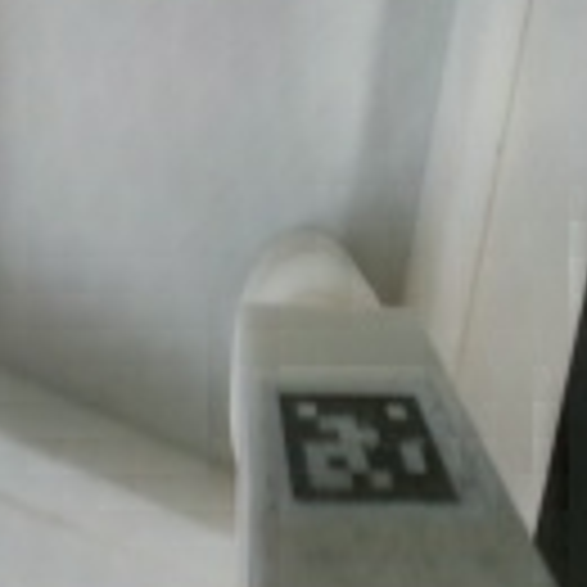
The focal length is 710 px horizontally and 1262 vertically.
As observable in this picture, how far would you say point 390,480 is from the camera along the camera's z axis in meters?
0.084

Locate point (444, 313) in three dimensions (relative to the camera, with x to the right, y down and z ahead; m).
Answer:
(0.029, 0.002, 0.135)

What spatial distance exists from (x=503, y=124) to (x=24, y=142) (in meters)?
0.098

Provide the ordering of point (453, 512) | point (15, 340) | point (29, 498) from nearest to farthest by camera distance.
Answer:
point (453, 512) → point (29, 498) → point (15, 340)

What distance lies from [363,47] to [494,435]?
54mm

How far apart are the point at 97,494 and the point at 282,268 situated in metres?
0.043

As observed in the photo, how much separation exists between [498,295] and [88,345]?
0.286ft

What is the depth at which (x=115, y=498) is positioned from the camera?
135mm

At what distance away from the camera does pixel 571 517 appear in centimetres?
17.1

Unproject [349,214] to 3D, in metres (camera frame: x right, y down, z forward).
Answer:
(0.012, -0.010, 0.158)

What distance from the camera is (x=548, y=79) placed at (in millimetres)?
133

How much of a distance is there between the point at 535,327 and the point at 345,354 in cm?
4.8

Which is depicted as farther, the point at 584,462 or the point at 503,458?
the point at 584,462

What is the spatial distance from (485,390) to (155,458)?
6.8 centimetres

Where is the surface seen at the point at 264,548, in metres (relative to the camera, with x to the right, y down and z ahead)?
(-0.003, 0.015, 0.073)

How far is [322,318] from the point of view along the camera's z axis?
117mm

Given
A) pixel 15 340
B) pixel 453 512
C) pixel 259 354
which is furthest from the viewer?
pixel 15 340

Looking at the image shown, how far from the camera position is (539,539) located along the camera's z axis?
171mm

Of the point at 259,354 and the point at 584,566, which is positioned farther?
the point at 584,566

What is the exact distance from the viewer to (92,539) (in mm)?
136

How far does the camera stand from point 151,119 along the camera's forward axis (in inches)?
6.07

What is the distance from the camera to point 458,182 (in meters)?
0.134

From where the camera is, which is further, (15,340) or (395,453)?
(15,340)
